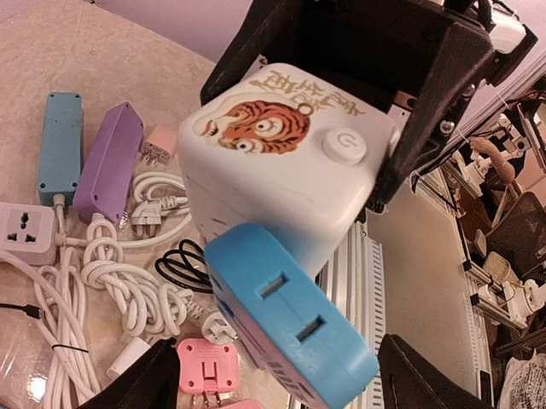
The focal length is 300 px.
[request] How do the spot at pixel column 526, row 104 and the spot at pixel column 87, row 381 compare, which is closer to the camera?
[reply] The spot at pixel column 87, row 381.
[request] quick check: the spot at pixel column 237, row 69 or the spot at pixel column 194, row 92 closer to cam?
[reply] The spot at pixel column 237, row 69.
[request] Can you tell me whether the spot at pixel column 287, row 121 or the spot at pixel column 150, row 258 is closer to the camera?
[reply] The spot at pixel column 287, row 121.
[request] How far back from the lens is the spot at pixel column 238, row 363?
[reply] 28 cm.
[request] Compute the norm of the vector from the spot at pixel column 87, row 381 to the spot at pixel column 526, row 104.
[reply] 96 cm.
